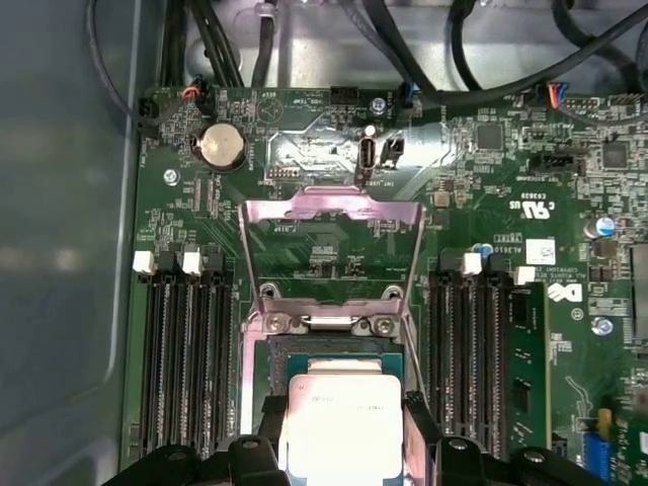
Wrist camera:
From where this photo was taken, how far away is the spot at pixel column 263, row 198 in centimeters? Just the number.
18.3

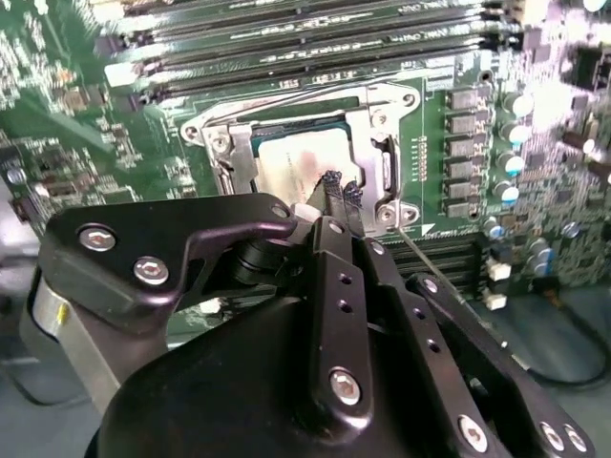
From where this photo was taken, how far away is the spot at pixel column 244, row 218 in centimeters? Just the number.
10.1

